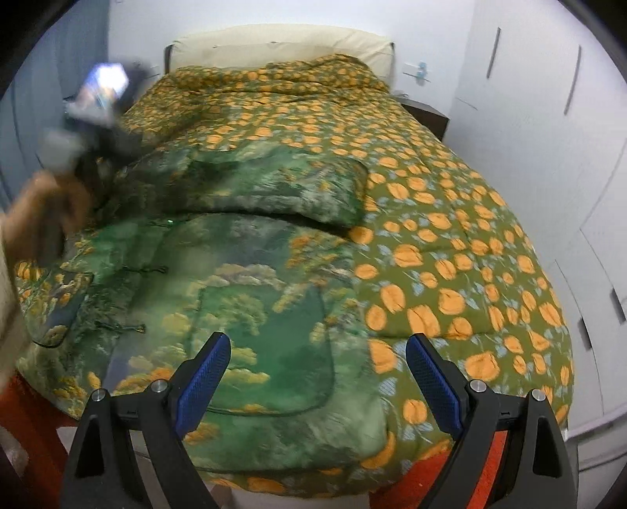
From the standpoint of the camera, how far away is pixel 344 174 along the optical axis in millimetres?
384

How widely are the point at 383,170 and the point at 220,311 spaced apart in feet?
1.59

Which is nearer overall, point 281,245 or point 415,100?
point 281,245

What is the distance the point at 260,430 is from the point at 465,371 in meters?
0.25

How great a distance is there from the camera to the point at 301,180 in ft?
1.20

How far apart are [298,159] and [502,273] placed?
1.458 ft

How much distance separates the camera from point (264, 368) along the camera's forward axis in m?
0.21

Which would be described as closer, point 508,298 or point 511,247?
point 508,298

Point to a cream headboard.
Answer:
[282, 43]

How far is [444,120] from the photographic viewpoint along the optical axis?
137.9cm

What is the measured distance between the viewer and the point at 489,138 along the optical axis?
3.909 feet

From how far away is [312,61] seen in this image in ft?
3.61

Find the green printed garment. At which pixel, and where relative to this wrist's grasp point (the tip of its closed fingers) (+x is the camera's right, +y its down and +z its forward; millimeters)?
(251, 298), offset (-74, -3, 132)

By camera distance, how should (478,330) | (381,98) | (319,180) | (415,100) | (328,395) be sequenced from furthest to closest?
(415,100)
(381,98)
(319,180)
(478,330)
(328,395)

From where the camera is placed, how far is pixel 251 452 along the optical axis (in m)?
0.15

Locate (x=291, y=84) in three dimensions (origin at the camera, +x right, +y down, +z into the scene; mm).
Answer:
(-140, -1042, 1068)

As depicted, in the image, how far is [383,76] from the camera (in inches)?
50.70

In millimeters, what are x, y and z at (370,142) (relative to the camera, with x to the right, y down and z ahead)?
(164, -379, 644)

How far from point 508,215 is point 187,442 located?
703mm
